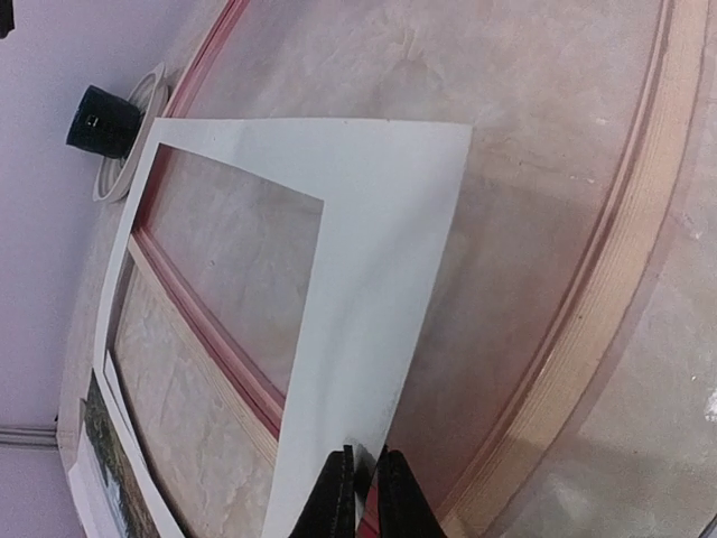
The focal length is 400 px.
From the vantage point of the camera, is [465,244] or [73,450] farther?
[73,450]

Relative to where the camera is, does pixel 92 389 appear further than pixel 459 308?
Yes

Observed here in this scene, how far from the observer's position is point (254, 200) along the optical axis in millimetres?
248

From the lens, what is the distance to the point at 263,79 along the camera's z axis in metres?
0.280

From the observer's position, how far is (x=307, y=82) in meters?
0.242

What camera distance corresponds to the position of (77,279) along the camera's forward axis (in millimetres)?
559

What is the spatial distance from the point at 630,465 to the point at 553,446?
1.12 inches

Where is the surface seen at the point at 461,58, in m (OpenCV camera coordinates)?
(0.049, -0.103, 0.170)

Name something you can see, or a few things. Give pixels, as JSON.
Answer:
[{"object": "white mat board", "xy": [381, 223]}]

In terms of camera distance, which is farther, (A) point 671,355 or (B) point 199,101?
(B) point 199,101

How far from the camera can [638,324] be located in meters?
0.106

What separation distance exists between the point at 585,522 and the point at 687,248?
0.323 ft

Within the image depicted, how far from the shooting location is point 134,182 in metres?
0.365

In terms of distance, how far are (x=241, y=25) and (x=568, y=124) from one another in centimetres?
35.4

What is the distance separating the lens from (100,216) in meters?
0.527

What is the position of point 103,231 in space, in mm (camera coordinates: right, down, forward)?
(-372, -56, 491)

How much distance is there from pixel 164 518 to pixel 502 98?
0.364 meters

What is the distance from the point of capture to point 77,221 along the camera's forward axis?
529 mm
